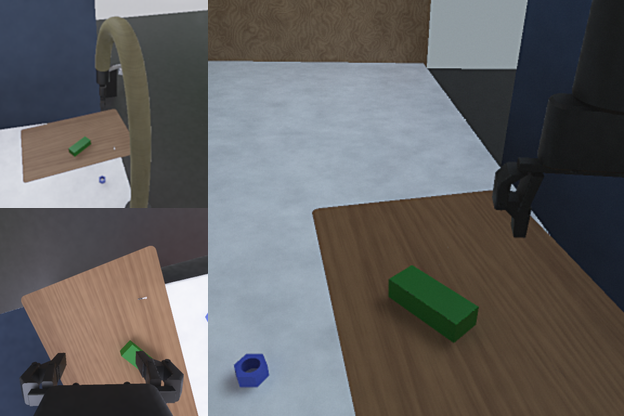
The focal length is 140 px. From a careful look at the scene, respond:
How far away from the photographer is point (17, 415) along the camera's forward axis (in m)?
0.542

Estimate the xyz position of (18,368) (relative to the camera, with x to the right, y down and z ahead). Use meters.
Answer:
(-0.399, 0.264, 0.613)

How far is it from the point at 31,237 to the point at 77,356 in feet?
3.710

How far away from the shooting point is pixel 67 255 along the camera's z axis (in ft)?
3.629

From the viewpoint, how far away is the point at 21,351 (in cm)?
66.7

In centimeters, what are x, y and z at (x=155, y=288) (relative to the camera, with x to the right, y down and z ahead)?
(11.0, -5.0, 30.3)

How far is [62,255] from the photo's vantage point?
43.50 inches

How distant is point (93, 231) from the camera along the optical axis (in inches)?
42.47

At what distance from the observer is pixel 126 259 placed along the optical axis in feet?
0.951

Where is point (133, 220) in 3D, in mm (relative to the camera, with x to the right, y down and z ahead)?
(216, -694, 1073)

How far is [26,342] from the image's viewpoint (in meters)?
0.719

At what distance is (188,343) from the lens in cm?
33.2

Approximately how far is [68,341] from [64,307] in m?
0.081

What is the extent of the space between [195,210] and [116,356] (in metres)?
1.304

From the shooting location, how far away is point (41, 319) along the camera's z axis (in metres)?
0.309
